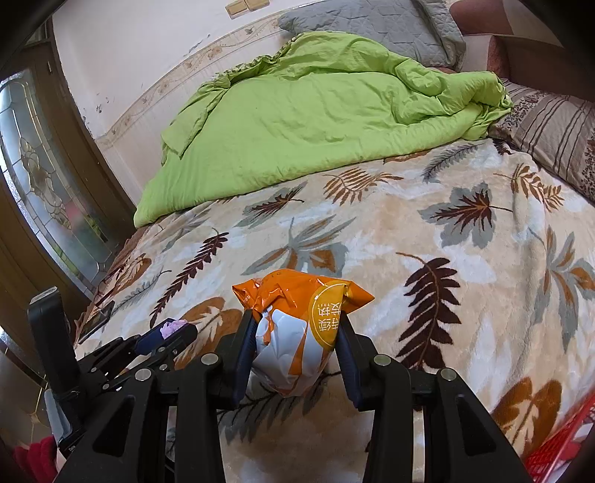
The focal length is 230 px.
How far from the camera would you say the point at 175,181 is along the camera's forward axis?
61.6cm

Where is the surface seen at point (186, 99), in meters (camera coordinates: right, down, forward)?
(-0.477, -0.706, 0.762)

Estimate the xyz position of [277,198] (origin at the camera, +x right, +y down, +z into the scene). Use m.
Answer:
(-0.035, -0.126, 0.482)

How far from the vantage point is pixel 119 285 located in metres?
0.483

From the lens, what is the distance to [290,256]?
1.042ft

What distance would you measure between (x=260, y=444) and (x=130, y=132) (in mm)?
1365

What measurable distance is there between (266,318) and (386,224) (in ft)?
0.770

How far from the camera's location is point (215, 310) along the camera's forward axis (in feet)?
0.948

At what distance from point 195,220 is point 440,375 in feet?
1.965

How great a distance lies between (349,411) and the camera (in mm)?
144

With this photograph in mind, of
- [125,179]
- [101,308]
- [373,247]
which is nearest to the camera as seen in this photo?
[373,247]

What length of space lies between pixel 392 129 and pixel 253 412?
0.595 metres

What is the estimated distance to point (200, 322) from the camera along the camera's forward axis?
0.280 metres

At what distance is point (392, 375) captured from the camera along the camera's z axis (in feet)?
0.221

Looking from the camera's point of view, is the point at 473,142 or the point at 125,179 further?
the point at 125,179

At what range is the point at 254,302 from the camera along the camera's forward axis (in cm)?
11.3

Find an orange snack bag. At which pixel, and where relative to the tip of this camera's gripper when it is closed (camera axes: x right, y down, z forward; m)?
(297, 334), offset (0.001, 0.000, -0.027)

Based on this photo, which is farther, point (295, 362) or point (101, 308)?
point (101, 308)
